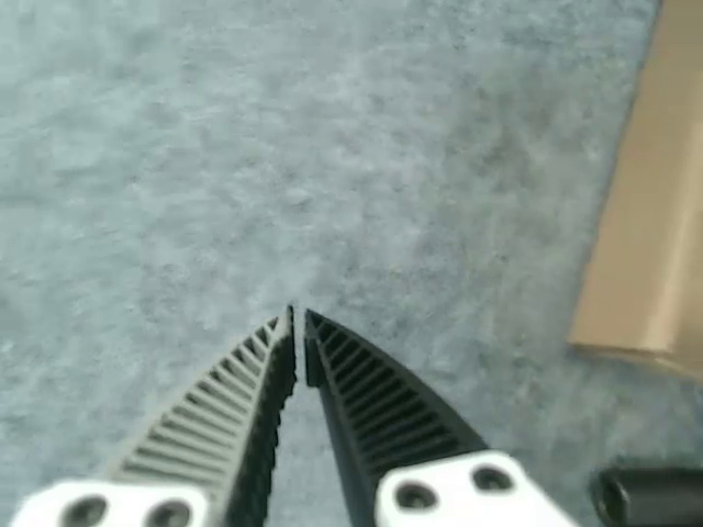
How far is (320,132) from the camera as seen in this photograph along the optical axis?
0.516 feet

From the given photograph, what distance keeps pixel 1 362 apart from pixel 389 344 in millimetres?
115

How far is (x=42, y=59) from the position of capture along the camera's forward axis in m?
0.15

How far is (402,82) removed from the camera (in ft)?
0.53

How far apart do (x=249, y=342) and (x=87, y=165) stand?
83mm

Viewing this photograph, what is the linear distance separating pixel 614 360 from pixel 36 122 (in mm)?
195

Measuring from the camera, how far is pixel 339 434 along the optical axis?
9.6cm

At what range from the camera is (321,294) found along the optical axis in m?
0.15

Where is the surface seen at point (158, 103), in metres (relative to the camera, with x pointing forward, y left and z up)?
(0.154, 0.060, 0.051)

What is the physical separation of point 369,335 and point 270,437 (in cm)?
5.9

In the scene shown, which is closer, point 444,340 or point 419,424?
point 419,424

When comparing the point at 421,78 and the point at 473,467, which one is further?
the point at 421,78

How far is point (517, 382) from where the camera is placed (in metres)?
0.16

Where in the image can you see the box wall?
(648, 220)

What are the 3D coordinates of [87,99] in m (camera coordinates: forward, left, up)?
(0.153, 0.081, 0.052)

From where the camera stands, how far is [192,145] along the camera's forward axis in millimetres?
154

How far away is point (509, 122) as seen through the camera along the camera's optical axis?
6.35 inches
